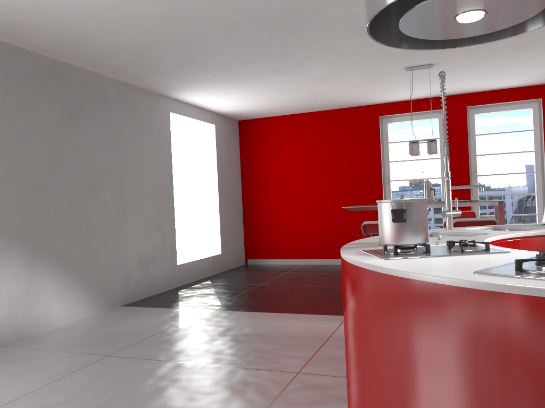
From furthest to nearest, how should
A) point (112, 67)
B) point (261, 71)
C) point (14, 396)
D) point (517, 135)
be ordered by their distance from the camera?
point (517, 135) > point (261, 71) > point (112, 67) > point (14, 396)

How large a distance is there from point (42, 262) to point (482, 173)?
20.0 ft

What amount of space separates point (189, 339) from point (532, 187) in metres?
5.62

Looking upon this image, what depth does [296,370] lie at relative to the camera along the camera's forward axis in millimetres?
3049

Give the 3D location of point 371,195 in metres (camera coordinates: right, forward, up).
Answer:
(1.61, 7.67, 0.13)

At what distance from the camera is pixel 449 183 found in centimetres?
280

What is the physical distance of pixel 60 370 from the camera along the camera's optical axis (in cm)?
328

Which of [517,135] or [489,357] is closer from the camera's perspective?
[489,357]

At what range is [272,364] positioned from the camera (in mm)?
3181

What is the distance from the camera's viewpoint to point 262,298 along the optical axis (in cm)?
538

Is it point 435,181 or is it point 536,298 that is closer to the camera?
point 536,298

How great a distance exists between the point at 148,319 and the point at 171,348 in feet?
3.54

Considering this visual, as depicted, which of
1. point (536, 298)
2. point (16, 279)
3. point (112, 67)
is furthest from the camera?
point (112, 67)

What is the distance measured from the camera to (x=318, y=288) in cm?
587

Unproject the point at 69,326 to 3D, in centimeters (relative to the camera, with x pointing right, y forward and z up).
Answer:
(-194, 450, -118)

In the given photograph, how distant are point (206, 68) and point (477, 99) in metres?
4.24

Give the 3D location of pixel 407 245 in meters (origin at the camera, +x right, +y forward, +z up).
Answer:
(0.48, 1.67, -0.15)

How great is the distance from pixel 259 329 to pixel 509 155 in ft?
16.5

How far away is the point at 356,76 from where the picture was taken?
5.81 metres

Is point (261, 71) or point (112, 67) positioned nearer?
point (112, 67)

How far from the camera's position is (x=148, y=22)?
381cm

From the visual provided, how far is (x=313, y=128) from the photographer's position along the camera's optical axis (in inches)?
315

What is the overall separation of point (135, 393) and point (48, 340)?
1.67 meters
